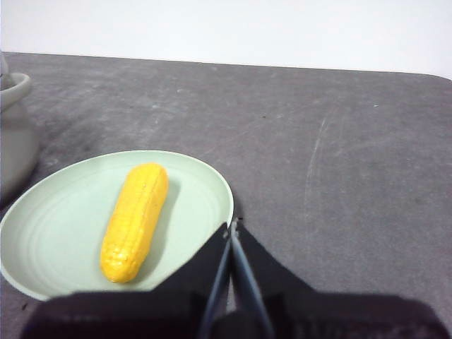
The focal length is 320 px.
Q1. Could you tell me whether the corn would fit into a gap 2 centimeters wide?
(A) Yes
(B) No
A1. B

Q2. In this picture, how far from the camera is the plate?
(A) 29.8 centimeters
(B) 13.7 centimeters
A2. A

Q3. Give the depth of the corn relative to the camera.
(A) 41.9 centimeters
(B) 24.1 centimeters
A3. B

